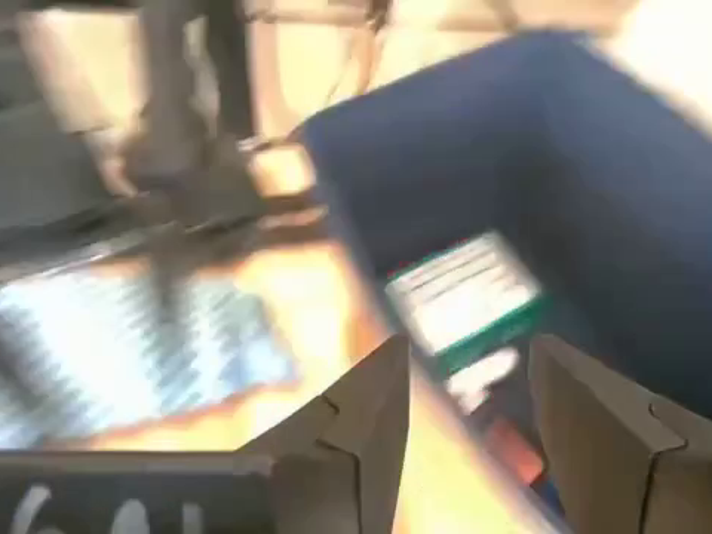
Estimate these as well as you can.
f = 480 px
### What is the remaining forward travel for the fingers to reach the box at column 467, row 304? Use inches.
15.3 inches in the pointing direction.

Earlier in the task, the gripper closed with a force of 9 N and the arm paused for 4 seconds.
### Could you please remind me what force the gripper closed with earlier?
9 N

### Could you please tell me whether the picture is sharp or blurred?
The picture is noticeably blurred, especially beyond the gripper's jaws.

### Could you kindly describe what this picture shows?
A blurry view past two dark gripper jaws shows a dark blue, open container holding a white and green box-like item and a few smaller things, with a shiny, pale blue-white item on the tan surface to the left.

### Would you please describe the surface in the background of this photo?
It is a pale, warm-toned surface that looks tan or light orange.

